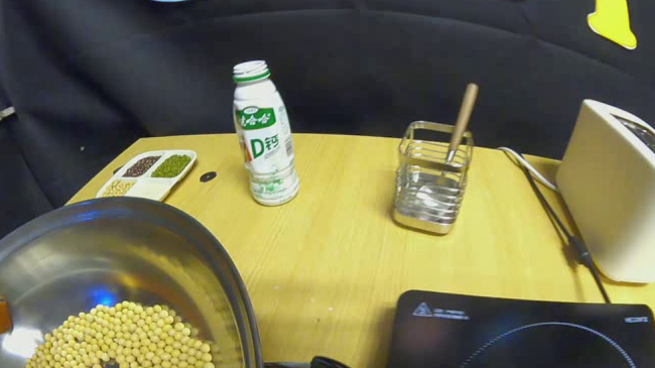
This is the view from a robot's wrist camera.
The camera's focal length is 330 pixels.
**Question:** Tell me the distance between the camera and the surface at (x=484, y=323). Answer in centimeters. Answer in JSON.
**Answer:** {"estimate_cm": 20.1}

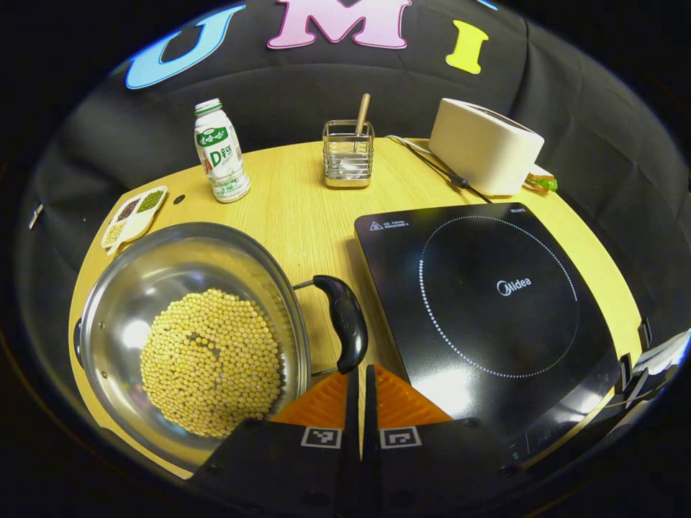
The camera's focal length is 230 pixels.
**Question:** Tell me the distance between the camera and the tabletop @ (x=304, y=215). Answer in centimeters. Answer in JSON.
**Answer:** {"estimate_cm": 31.6}

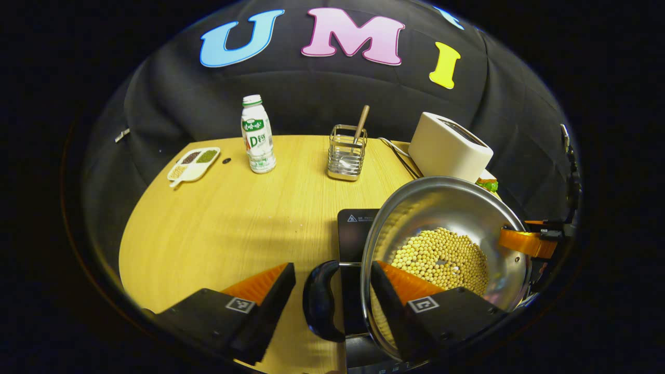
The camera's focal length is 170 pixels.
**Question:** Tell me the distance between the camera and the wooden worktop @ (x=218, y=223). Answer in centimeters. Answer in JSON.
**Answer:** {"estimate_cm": 25.5}

